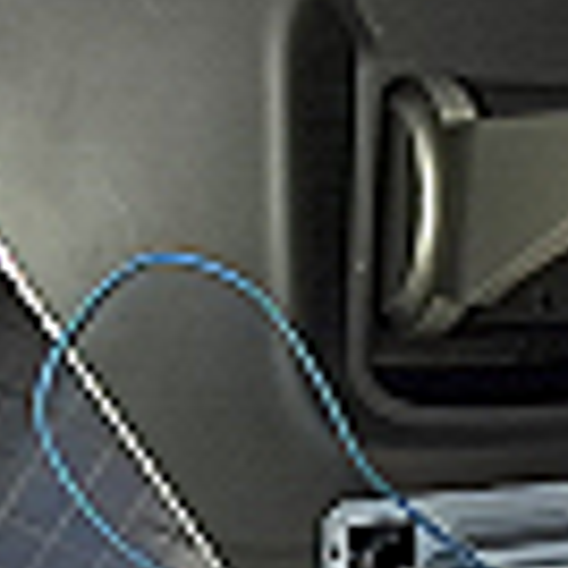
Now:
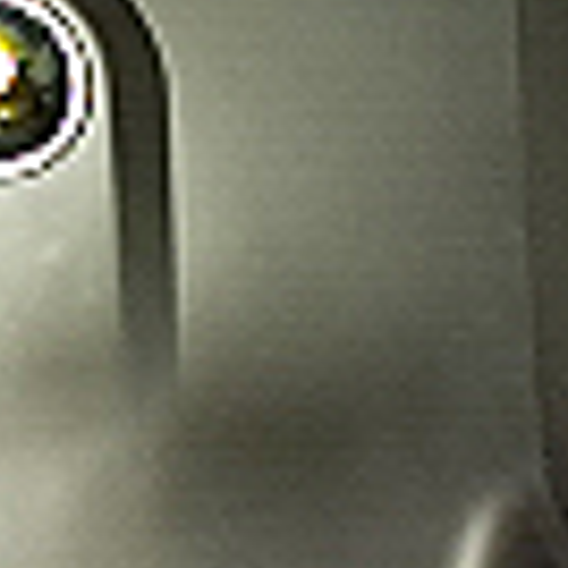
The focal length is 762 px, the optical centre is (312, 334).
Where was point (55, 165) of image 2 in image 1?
out of view
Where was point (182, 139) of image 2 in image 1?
out of view
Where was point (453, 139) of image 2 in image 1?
out of view
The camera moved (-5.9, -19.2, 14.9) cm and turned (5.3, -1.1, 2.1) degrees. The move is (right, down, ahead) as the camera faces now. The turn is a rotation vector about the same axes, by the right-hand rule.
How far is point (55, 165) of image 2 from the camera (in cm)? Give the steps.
Match in image 1: out of view, so can't triangulate
Estimated depth ≈ 21.7 cm
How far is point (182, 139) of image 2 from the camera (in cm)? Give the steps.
Match in image 1: out of view, so can't triangulate
Estimated depth ≈ 23.2 cm
